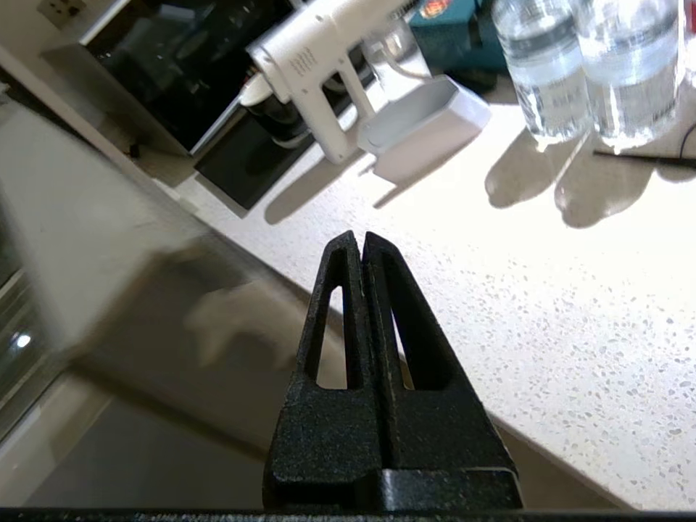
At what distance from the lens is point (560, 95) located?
46.2 centimetres

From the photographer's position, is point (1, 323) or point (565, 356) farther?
point (1, 323)

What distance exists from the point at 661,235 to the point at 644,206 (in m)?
0.033

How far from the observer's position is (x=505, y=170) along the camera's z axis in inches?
20.30

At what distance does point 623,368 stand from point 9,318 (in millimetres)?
831

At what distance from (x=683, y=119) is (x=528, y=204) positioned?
0.491 feet

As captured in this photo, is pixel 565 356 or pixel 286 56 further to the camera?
pixel 286 56

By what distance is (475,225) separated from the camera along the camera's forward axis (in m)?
0.494

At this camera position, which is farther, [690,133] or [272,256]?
[272,256]

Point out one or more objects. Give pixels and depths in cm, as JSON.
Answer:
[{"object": "speckled countertop", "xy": [581, 311], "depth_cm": 39.1}]

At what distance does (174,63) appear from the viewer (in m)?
0.882

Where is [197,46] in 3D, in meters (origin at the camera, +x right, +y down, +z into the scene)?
(-0.297, -0.423, 0.906)

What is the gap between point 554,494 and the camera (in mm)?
331

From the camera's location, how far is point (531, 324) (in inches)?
15.93

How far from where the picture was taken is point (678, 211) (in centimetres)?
39.9

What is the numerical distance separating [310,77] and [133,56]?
408mm

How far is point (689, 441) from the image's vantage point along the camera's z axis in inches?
12.35

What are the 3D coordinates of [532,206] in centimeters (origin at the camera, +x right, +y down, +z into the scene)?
(18.1, -5.3, 47.2)
